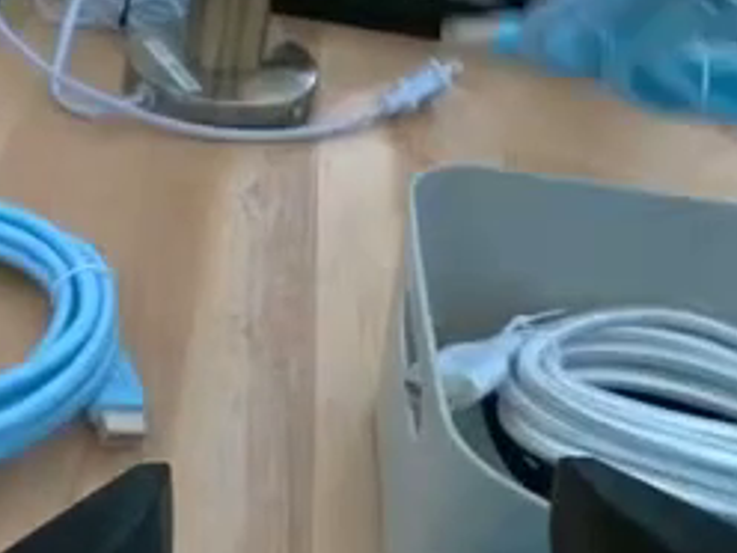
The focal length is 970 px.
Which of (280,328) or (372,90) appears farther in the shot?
(372,90)

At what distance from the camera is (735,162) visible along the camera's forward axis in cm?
54.8

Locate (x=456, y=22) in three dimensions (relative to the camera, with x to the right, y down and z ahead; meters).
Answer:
(0.051, -0.155, 0.609)

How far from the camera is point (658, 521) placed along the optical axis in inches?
3.47

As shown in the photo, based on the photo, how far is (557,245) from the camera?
322mm

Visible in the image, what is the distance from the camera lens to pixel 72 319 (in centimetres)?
30.9

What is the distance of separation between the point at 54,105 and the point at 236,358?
0.625ft

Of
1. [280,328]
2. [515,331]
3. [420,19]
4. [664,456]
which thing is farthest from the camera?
[420,19]

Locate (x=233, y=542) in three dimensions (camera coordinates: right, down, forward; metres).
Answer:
(-0.040, 0.078, 0.276)

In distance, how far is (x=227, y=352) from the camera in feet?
1.119

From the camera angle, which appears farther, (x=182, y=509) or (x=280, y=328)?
(x=280, y=328)

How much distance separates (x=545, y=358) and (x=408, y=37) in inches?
14.20

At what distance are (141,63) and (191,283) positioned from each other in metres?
0.157

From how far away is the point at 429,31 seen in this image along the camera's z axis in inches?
23.66

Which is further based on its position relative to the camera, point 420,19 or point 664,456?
point 420,19

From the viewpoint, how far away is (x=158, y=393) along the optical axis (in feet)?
1.042

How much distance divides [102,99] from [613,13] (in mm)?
328

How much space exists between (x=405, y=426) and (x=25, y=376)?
0.114 metres

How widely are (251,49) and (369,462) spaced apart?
0.808 feet

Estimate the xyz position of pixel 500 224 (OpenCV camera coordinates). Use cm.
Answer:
(4.1, -1.6, 31.5)

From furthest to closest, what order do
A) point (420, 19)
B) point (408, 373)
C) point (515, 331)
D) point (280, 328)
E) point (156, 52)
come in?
1. point (420, 19)
2. point (156, 52)
3. point (280, 328)
4. point (515, 331)
5. point (408, 373)

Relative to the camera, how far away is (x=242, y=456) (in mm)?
304

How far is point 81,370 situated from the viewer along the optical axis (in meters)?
0.287
